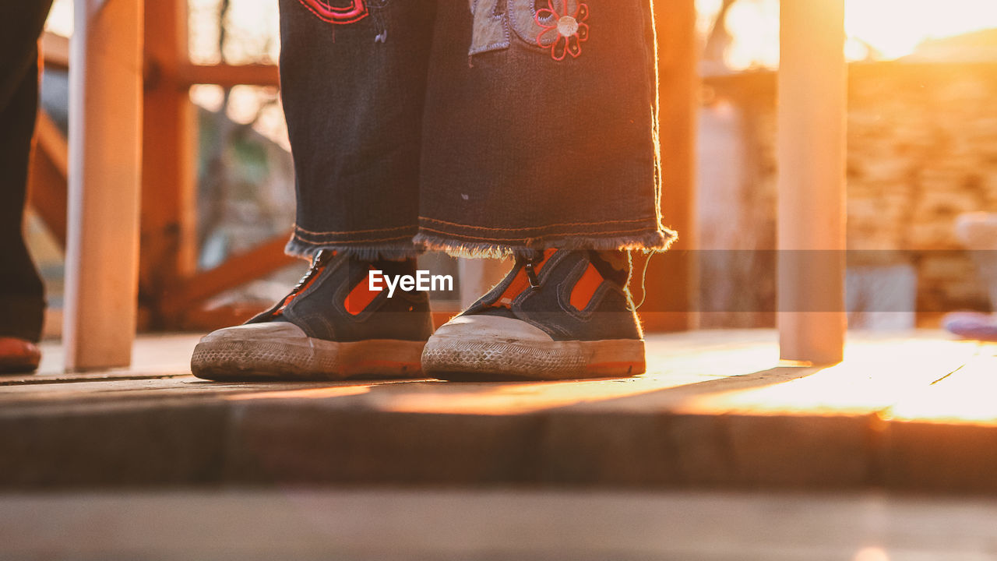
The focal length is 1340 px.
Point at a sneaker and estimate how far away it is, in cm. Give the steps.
Location: (326, 329)
Opposite edges: (191, 361), (428, 306)
Span in pixels = sqrt((428 - 191)^2 + (361 - 306)^2) = 243 px
Actual span: about 18.5 cm
Depth = focal length * actual span / span in pixels = 1340 * 18.5 / 243 = 102.0 cm
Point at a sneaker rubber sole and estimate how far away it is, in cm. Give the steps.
Location: (298, 357)
Opposite edges: (195, 352), (417, 358)
Span in pixels = sqrt((417 - 195)^2 + (358 - 352)^2) = 222 px
Actual span: about 16.3 cm
Depth = focal length * actual span / span in pixels = 1340 * 16.3 / 222 = 98.4 cm
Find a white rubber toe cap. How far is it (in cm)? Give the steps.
Location: (491, 329)
Opposite edges: (440, 326), (549, 336)
Span in pixels = sqrt((549 - 440)^2 + (336 - 326)^2) = 109 px
Actual span: about 7.8 cm
Depth = focal length * actual span / span in pixels = 1340 * 7.8 / 109 = 95.9 cm
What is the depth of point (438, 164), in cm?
99.3
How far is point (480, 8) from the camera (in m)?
0.973
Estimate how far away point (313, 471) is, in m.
0.720
